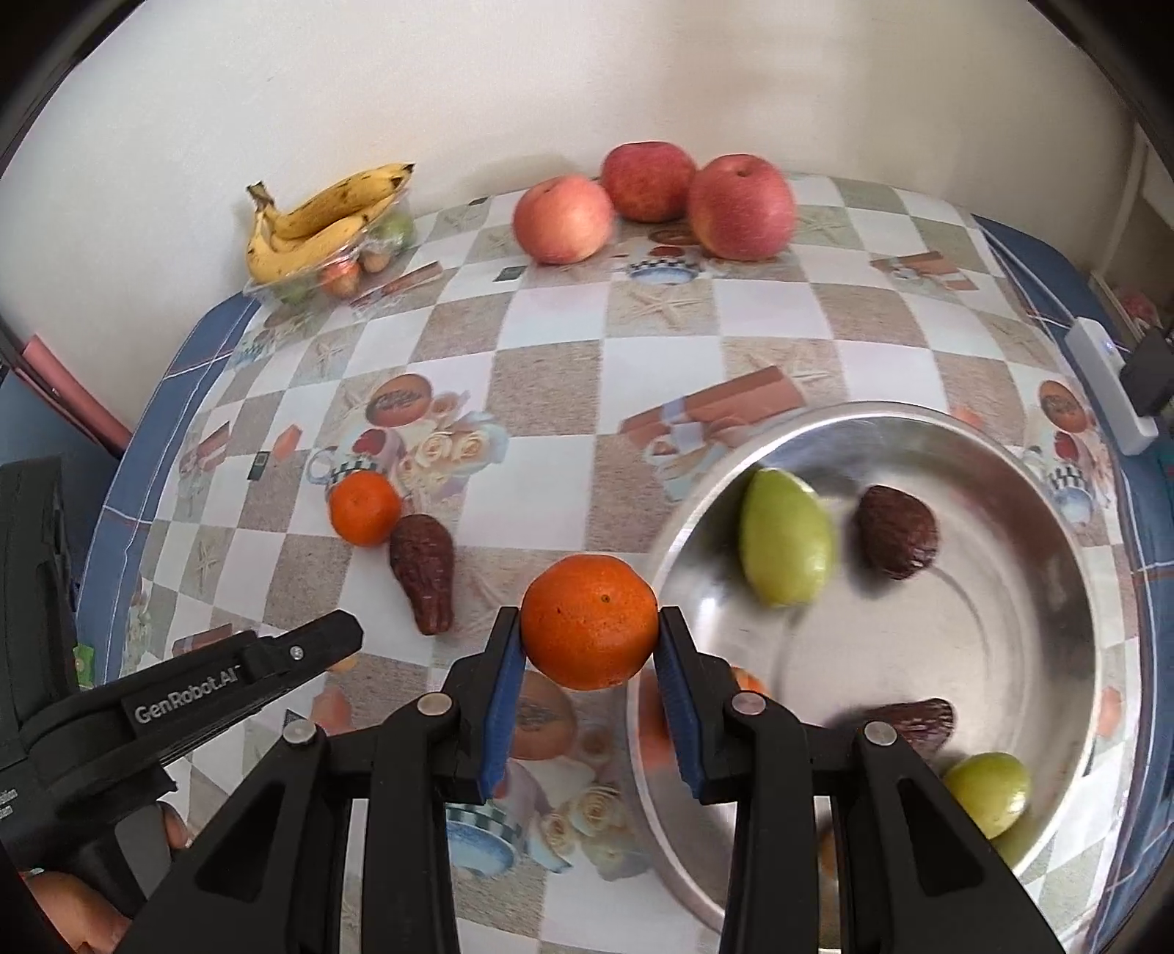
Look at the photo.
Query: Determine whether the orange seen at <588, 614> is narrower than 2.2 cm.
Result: Nope.
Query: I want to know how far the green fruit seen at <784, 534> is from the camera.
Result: Roughly 14.9 cm.
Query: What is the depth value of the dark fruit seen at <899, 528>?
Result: 14.8 cm.
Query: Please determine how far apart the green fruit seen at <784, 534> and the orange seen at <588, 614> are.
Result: I get 8.4 cm.
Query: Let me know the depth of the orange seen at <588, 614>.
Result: The depth is 10.6 cm.
